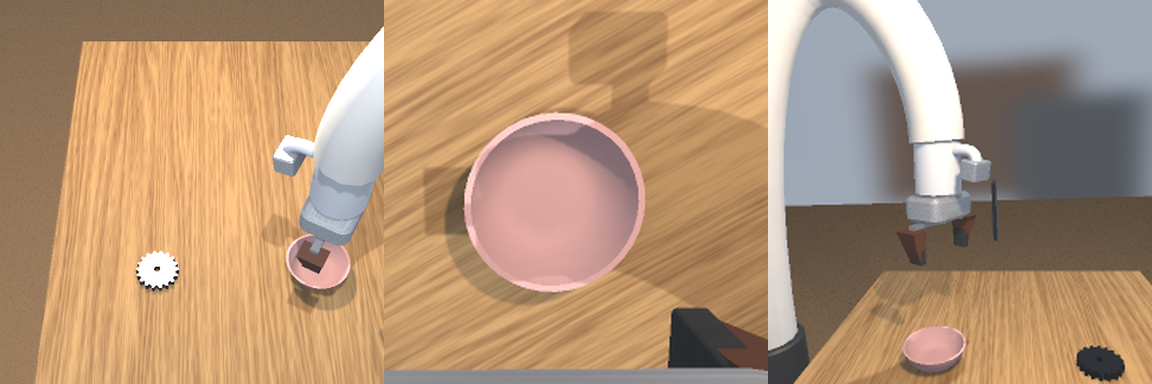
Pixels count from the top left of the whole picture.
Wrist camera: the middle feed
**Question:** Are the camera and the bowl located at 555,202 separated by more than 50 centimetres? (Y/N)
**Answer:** N

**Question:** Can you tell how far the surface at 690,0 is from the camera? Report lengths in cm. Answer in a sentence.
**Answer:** The surface at 690,0 is at a depth of 24.0 centimetres.

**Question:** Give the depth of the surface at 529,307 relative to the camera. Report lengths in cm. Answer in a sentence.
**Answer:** The distance between the lens and the surface at 529,307 is 25.1 centimetres.

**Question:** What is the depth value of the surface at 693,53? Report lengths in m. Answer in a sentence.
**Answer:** Relative to the camera, the surface at 693,53 sits at a depth of 0.246 metres.

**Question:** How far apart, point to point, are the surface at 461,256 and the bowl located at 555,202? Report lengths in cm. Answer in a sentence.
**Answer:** In the real scene, the surface at 461,256 and the bowl located at 555,202 are separated by 5.4 centimetres, point to point.

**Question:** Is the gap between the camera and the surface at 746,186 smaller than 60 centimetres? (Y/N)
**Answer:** Y

